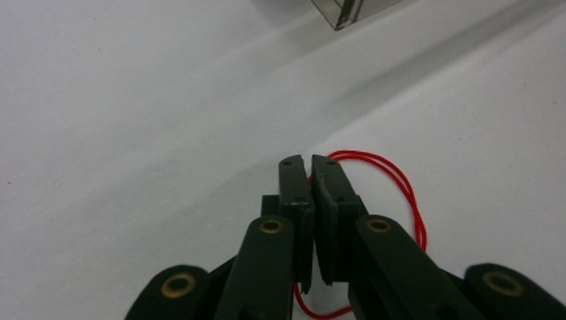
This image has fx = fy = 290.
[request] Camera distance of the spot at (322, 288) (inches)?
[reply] 4 inches.
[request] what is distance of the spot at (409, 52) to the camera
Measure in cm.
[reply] 15 centimetres.
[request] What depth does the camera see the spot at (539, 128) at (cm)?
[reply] 14 centimetres.
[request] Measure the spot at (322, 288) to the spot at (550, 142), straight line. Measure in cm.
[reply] 13 centimetres.
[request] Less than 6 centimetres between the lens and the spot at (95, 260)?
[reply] No.
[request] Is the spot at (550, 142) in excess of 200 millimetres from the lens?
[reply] No.
